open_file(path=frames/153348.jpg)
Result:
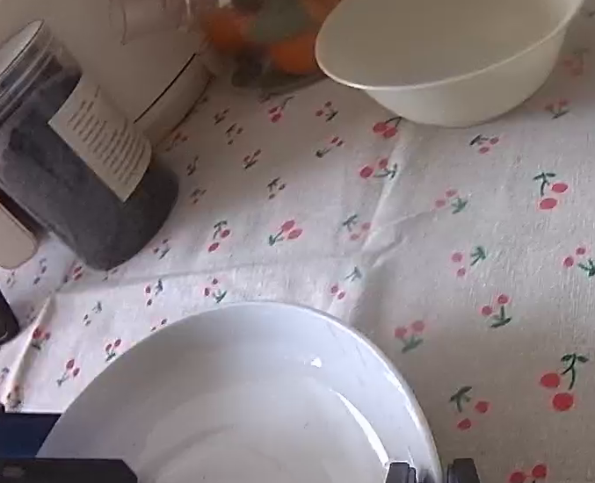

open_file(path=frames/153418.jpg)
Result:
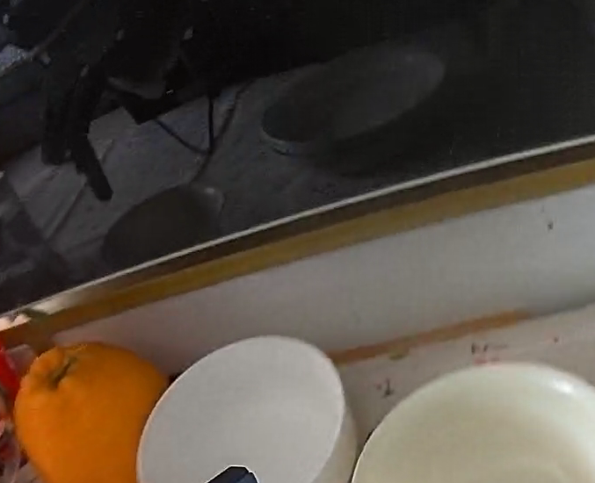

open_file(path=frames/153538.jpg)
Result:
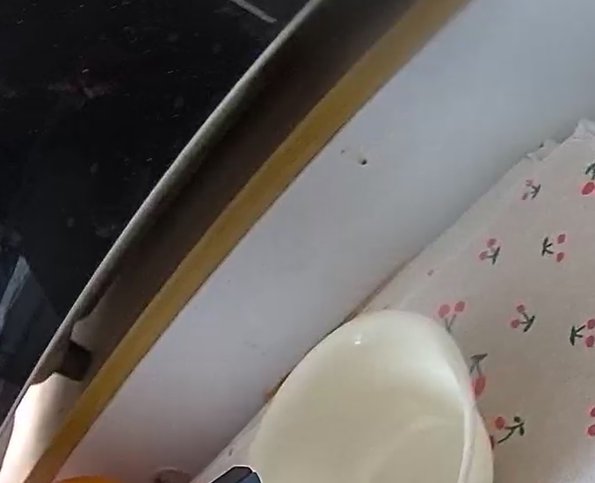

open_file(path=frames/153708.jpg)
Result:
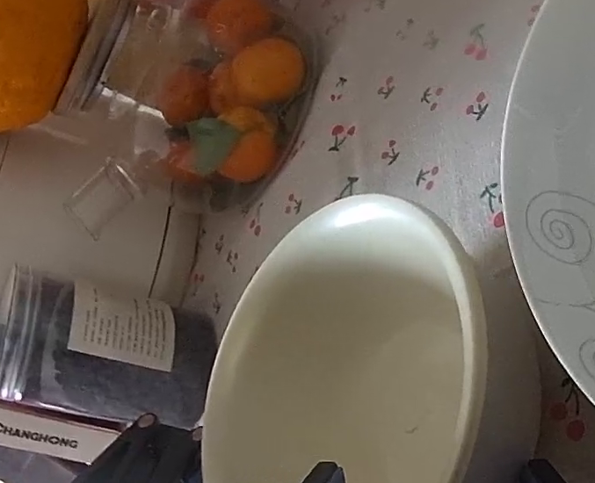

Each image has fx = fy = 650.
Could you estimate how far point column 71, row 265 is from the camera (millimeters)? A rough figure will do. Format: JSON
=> {"value_mm": 354}
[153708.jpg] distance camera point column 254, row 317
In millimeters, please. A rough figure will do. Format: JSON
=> {"value_mm": 188}
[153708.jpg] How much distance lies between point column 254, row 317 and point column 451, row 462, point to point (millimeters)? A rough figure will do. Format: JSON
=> {"value_mm": 89}
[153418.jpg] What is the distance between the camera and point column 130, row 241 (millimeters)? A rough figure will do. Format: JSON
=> {"value_mm": 285}
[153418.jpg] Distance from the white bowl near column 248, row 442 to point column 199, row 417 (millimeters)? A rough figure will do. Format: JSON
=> {"value_mm": 28}
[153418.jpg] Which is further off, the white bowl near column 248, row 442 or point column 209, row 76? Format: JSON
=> {"value": "white bowl near column 248, row 442"}
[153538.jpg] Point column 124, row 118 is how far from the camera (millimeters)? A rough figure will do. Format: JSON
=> {"value_mm": 228}
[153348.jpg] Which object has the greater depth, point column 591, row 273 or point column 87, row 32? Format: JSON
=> {"value": "point column 87, row 32"}
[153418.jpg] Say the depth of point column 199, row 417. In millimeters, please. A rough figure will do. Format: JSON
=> {"value_mm": 322}
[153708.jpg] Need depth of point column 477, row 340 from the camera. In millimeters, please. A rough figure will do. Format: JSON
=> {"value_mm": 122}
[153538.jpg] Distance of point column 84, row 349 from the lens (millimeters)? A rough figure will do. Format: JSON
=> {"value_mm": 373}
